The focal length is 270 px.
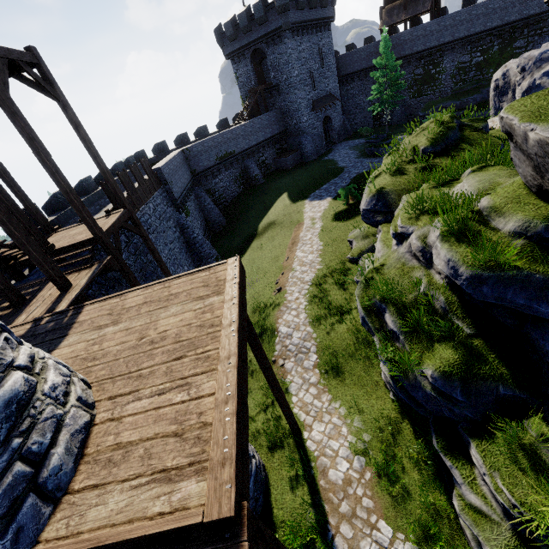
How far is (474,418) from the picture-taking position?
548 cm

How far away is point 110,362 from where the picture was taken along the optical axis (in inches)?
197

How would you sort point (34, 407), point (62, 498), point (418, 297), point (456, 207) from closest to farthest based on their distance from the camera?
1. point (62, 498)
2. point (34, 407)
3. point (456, 207)
4. point (418, 297)

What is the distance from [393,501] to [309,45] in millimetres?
42554

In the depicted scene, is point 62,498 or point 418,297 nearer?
point 62,498

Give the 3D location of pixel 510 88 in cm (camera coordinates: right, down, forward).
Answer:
(1578, -1240, 1833)

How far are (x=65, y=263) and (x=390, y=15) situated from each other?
1855 inches

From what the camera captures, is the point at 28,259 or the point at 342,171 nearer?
the point at 28,259

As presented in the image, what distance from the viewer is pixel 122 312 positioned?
20.7 feet

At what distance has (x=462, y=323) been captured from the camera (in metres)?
6.08

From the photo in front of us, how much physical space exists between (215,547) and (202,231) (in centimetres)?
2692

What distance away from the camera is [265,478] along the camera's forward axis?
25.7 ft

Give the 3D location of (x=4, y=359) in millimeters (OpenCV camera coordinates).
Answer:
(-3436, 1087, 3496)

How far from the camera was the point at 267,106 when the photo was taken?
35.3 m

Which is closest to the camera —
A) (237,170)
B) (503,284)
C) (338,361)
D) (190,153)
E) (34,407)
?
(34,407)

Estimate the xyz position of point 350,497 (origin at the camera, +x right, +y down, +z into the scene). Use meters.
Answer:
(1.94, 5.68, 7.00)

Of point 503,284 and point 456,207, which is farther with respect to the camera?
point 456,207

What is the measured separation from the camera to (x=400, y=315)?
288 inches

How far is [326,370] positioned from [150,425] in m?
7.79

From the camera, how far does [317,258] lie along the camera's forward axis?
53.4 feet

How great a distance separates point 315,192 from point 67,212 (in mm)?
18978

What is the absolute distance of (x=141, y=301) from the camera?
21.3 feet

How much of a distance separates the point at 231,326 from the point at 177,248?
1684cm
